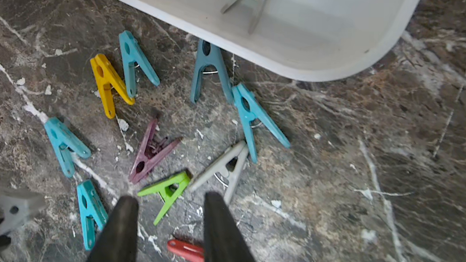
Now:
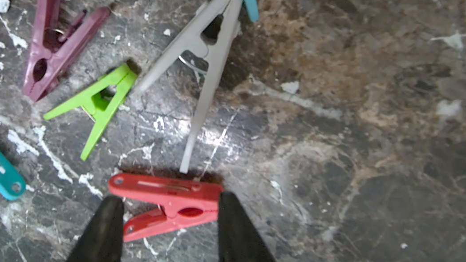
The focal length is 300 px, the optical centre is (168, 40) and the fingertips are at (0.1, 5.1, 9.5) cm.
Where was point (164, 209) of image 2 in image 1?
out of view
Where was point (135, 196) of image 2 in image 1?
[181, 255]
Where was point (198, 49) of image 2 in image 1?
[224, 172]
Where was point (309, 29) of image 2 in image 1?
[286, 171]
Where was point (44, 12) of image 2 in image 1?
[147, 136]
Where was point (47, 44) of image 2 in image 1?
[146, 153]
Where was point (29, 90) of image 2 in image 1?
[132, 177]
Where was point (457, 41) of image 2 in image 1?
[368, 194]
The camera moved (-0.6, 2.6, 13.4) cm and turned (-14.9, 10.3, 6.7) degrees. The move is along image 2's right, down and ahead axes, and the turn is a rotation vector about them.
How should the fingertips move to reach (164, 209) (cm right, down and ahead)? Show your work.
Match in image 1: out of view, so can't triangulate
Depth by eye: about 14.0 cm
Right of the camera: about -0.2 cm
Down from the camera: about 7.4 cm
Offset = (right, down, depth) - fingertips = (-0.2, 7.4, 14.0) - (0.1, 5.1, 9.5) = (-0.3, 2.3, 4.5) cm
Would closing now pinch that exact spot? no
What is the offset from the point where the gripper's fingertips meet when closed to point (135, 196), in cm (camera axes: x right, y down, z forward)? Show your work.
Match in image 1: (181, 255)
Lens distortion: small, but non-square pixels can throw off triangulation
Depth by eye: about 14.2 cm
Right of the camera: about -1.5 cm
Down from the camera: about 6.9 cm
Offset = (right, down, depth) - fingertips = (-1.5, 6.9, 14.2) - (0.1, 5.1, 9.5) = (-1.6, 1.8, 4.7) cm
Would closing now pinch that exact spot? no
